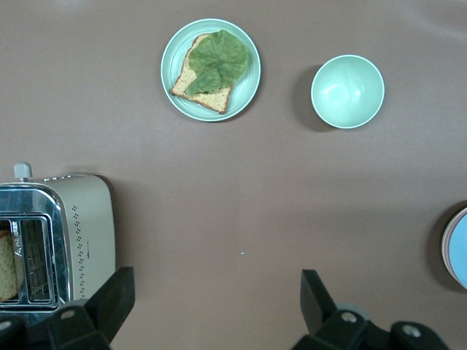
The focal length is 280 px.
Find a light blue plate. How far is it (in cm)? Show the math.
Position in the image: (245, 87)
Opposite edges: (210, 19), (210, 121)
Apparent size = 121 - 19 = 102 px
True size ≈ 20.0 cm
Depth = focal length * true size / apparent size = 280 * 20.0 / 102 = 54.9 cm
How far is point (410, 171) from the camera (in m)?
0.581
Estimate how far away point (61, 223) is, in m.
0.442
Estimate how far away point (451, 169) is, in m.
0.577
